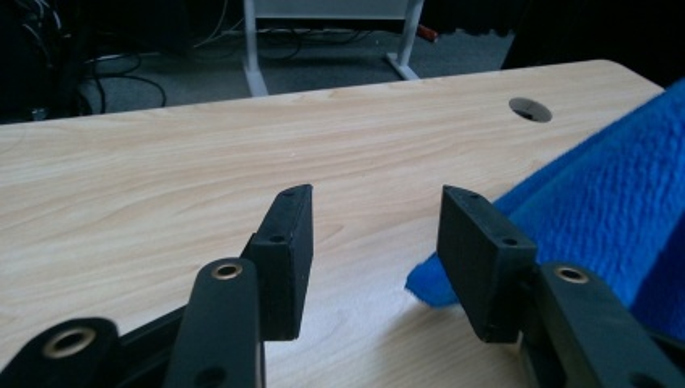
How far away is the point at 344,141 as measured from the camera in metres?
0.32

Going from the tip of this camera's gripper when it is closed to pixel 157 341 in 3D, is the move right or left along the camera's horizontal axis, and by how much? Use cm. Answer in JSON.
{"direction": "left", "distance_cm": 4.3}

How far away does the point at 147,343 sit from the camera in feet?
0.20

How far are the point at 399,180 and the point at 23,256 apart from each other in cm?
25.9

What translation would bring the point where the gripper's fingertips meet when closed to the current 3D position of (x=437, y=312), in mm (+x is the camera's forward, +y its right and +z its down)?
(104, 49, 66)

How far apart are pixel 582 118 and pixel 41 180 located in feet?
1.72

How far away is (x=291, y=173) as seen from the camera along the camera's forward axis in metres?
0.28

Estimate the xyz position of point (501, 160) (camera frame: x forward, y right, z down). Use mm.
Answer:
(331, 150, -32)

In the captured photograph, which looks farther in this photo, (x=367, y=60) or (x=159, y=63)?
(x=367, y=60)

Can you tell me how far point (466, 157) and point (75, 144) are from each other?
332 millimetres

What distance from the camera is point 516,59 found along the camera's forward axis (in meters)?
1.34

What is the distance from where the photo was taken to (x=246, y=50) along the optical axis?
1454mm

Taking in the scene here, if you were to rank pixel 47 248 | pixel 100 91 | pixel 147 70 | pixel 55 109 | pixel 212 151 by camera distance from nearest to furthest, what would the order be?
pixel 47 248 < pixel 212 151 < pixel 55 109 < pixel 100 91 < pixel 147 70

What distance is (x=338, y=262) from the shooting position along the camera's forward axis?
233mm

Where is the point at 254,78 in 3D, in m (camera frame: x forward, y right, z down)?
(1.478, -0.374, -0.490)

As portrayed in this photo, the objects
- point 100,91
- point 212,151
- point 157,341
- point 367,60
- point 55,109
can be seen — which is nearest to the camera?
point 157,341

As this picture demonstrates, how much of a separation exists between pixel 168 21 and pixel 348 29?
102.8 centimetres

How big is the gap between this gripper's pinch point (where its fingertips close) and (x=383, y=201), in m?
0.17

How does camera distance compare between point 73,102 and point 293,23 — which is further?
point 293,23

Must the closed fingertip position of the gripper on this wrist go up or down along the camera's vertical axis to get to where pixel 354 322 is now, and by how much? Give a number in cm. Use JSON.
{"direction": "down", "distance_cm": 6.8}

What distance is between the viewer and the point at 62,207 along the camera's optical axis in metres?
0.24

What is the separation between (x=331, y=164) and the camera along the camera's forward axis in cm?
29.8

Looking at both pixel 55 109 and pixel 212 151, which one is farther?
pixel 55 109

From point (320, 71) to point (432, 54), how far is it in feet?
2.44

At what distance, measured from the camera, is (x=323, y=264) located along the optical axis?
9.11 inches

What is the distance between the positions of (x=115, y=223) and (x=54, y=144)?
0.10 meters

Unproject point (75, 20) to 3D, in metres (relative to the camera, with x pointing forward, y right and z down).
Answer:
(1.405, -1.081, -0.704)
